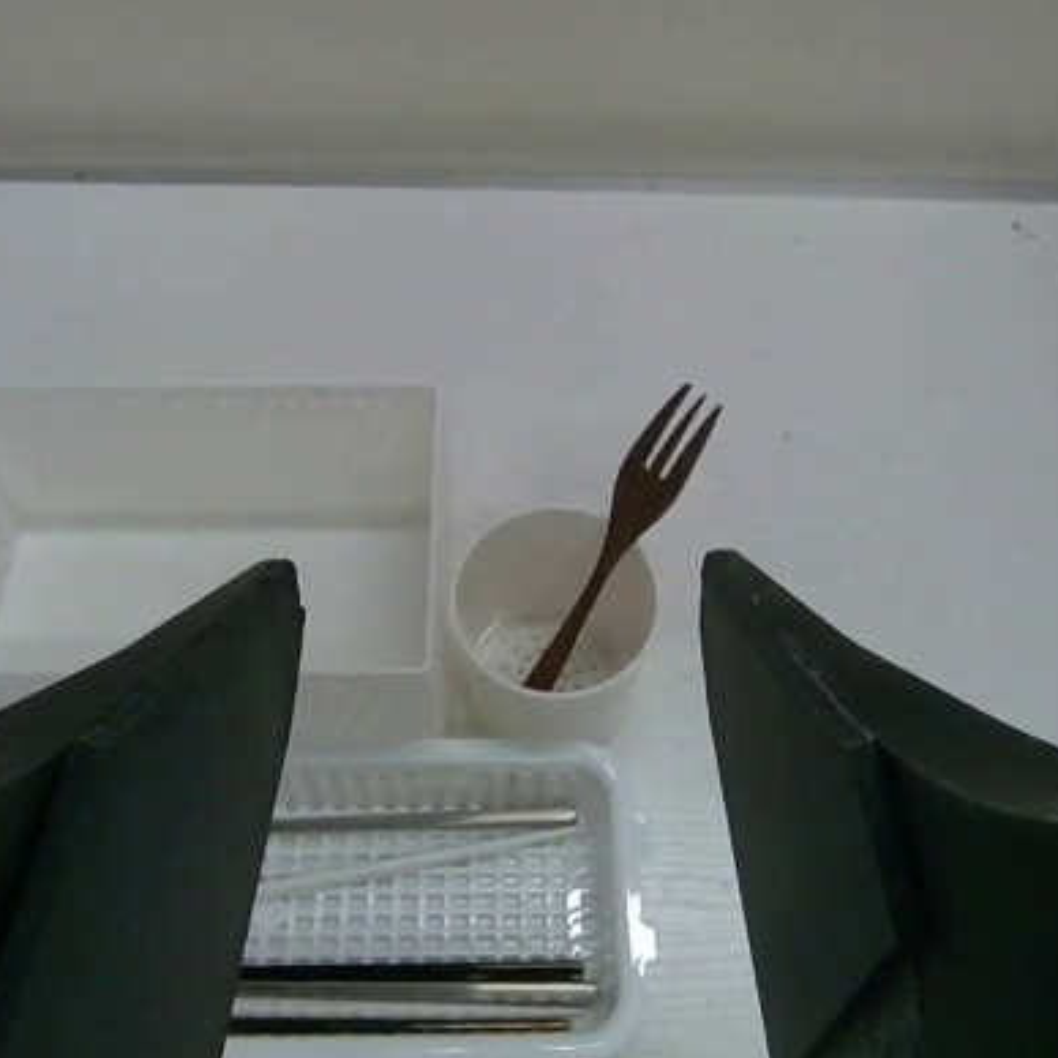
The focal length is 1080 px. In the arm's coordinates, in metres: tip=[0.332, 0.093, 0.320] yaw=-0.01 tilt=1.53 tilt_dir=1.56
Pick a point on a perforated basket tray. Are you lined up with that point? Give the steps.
Perforated basket tray: at (552, 901)
Spot straight below the gripper: (521, 993)
Gap right in the picture ≈ 0.011 m
Gap up in the picture ≈ 0.032 m
Picture right, in the arm's axes = (cos(yaw), sin(yaw)) = (cos(-0.01), sin(-0.01)) = (1.000, -0.010)
Picture up, in the arm's axes = (-sin(yaw), cos(yaw)) = (0.010, 1.000)
Move = gap right × picture right + gap up × picture up = 0.011 × (1.000, -0.010) + 0.032 × (0.010, 1.000) = (0.011, 0.032) m
Target = tip + move = (0.332, 0.093) + (0.011, 0.032) = (0.343, 0.125) m
Length of the move = √(0.011² + 0.032²) = 0.034 m
Lined up (within 0.02 m)? 0.034 ≥ 0.02, so no
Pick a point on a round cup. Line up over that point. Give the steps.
Round cup: at (522, 573)
Spot straight below the gripper: (521, 993)
Gap right in the picture ≈ 0.001 m
Gap up in the picture ≈ 0.147 m
Picture right, in the arm's axes = (cos(yaw), sin(yaw)) = (cos(-0.01), sin(-0.01)) = (1.000, -0.010)
Picture up, in the arm's axes = (-sin(yaw), cos(yaw)) = (0.010, 1.000)
Move = gap right × picture right + gap up × picture up = 0.001 × (1.000, -0.010) + 0.147 × (0.010, 1.000) = (0.002, 0.147) m
Target = tip + move = (0.332, 0.093) + (0.002, 0.147) = (0.334, 0.240) m
Length of the move = √(0.002² + 0.147²) = 0.147 m
Lined up before moving (within 0.02 m)? 0.147 ≥ 0.02, so no
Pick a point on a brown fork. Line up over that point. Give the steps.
Brown fork: at (655, 470)
Spot straight below the gripper: (521, 993)
Gap right in the picture ≈ 0.049 m
Gap up in the picture ≈ 0.149 m
Picture right, in the arm's axes = (cos(yaw), sin(yaw)) = (cos(-0.01), sin(-0.01)) = (1.000, -0.010)
Picture up, in the arm's axes = (-sin(yaw), cos(yaw)) = (0.010, 1.000)
Move = gap right × picture right + gap up × picture up = 0.049 × (1.000, -0.010) + 0.149 × (0.010, 1.000) = (0.050, 0.149) m
Target = tip + move = (0.332, 0.093) + (0.050, 0.149) = (0.382, 0.242) m
Length of the move = √(0.050² + 0.149²) = 0.157 m
Lined up before moving (within 0.02 m)? 0.157 ≥ 0.02, so no
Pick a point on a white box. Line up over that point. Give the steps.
White box: at (55, 519)
Spot straight below the gripper: (521, 993)
Gap right in the picture ≈ -0.211 m
Gap up in the picture ≈ 0.192 m
Picture right, in the arm's axes = (cos(yaw), sin(yaw)) = (cos(-0.01), sin(-0.01)) = (1.000, -0.010)
Picture up, in the arm's axes = (-sin(yaw), cos(yaw)) = (0.010, 1.000)
Move = gap right × picture right + gap up × picture up = -0.211 × (1.000, -0.010) + 0.192 × (0.010, 1.000) = (-0.209, 0.194) m
Target = tip + move = (0.332, 0.093) + (-0.209, 0.194) = (0.123, 0.287) m
Length of the move = √((-0.209)² + 0.194²) = 0.285 m
Lined up before moving (within 0.02 m)? 0.285 ≥ 0.02, so no
